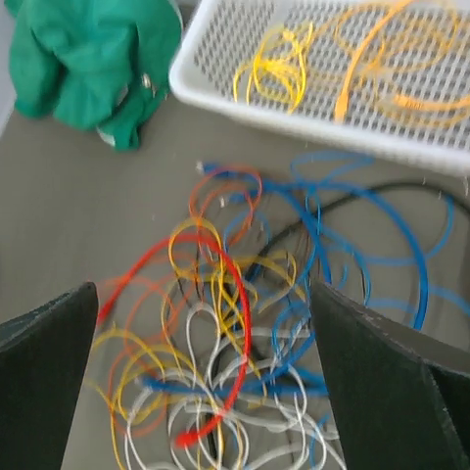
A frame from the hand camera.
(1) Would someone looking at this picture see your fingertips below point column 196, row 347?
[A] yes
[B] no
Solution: [B] no
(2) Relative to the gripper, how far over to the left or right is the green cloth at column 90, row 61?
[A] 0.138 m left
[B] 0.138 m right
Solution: [A] 0.138 m left
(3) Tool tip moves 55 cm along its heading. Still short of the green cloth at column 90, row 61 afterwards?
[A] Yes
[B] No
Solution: [B] No
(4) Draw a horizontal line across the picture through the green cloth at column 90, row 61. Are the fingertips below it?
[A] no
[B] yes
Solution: [B] yes
